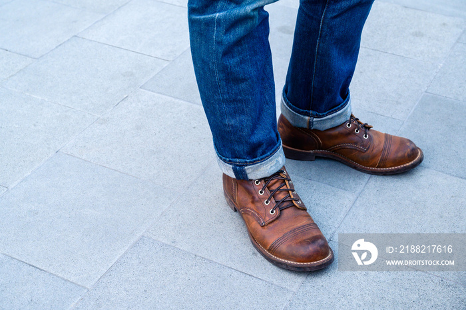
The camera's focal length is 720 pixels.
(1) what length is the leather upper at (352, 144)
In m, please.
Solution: 0.28 m
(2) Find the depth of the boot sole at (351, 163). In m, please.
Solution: 1.46 m
